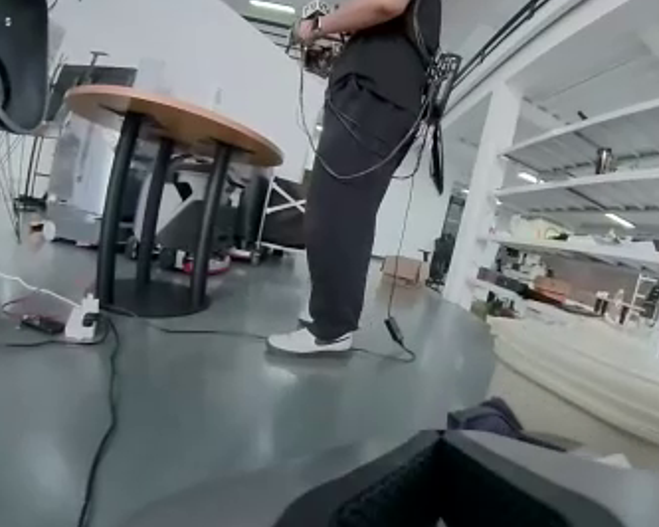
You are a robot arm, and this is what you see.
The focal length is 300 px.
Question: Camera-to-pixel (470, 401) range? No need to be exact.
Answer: Approx. 0.88 m.

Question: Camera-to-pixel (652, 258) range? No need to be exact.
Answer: Approx. 0.81 m.

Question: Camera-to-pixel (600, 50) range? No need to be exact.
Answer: Approx. 1.53 m.

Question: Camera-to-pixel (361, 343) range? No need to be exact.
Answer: Approx. 1.33 m.

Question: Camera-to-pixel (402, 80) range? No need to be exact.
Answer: Approx. 0.89 m.

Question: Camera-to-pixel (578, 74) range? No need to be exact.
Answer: Approx. 1.96 m.

